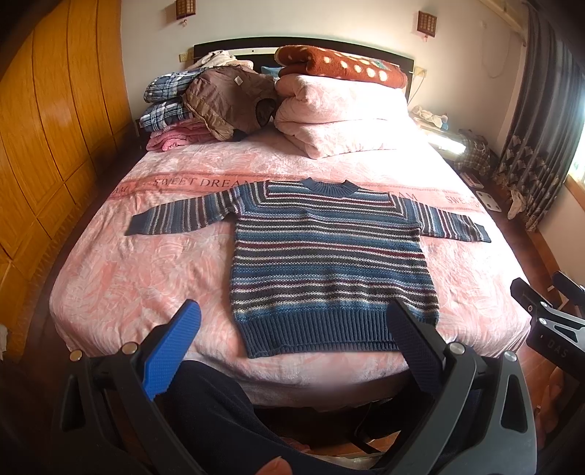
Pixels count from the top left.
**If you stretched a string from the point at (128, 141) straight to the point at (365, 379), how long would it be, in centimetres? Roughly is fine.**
Taking depth into account, the point at (128, 141) and the point at (365, 379) are 262 centimetres apart.

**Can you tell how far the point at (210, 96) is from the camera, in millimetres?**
From where the picture was taken, the point at (210, 96) is about 806 millimetres away.

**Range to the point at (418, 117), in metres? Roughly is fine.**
The z-distance from the camera to the point at (418, 117) is 1.66 metres.

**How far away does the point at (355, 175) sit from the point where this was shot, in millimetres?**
Seen from the camera, the point at (355, 175) lies at a depth of 819 millimetres.

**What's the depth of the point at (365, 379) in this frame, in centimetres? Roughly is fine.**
Along the camera's viewing axis, the point at (365, 379) is 37 centimetres out.

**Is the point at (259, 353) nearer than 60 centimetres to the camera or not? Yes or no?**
Yes.

